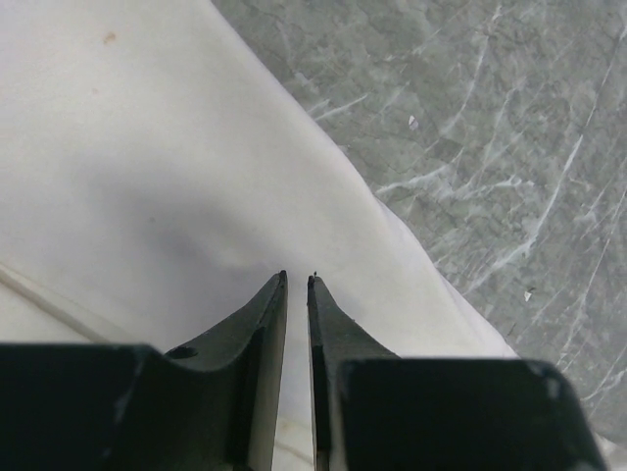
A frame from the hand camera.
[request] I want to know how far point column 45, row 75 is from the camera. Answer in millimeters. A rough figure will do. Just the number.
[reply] 125
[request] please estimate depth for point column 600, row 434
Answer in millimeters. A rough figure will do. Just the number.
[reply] 415
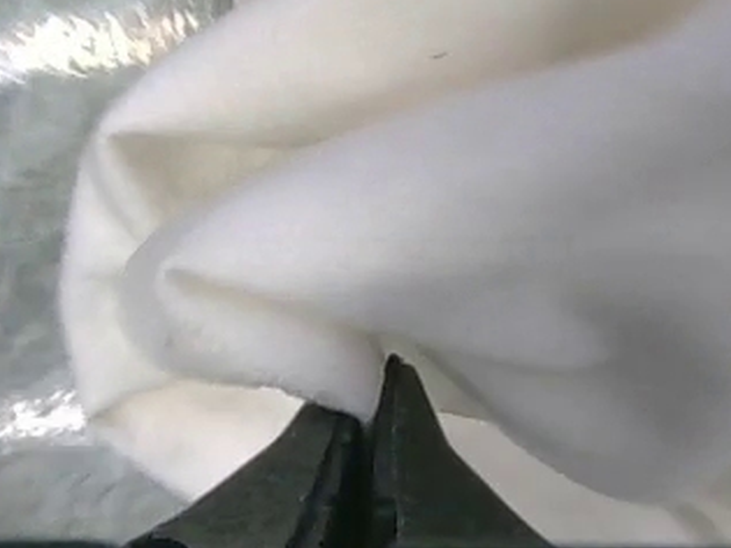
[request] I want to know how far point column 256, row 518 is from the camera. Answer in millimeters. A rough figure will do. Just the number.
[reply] 85
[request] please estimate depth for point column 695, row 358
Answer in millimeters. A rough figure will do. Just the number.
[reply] 131
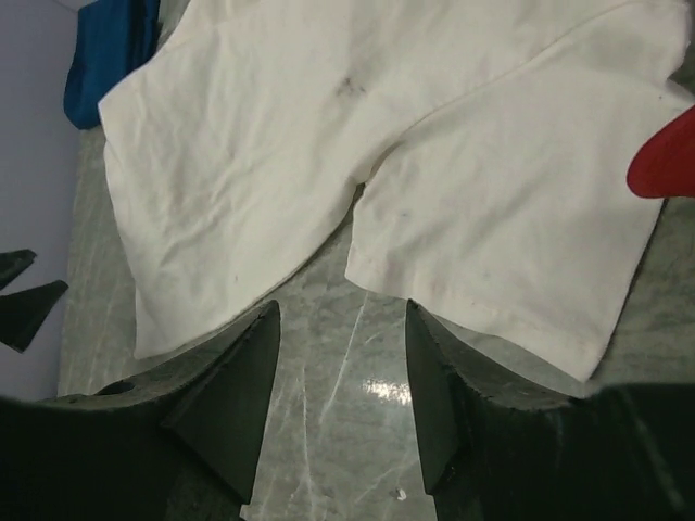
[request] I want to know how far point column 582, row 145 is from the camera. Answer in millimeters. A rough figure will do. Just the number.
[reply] 230
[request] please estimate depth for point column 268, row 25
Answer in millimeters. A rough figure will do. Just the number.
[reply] 418
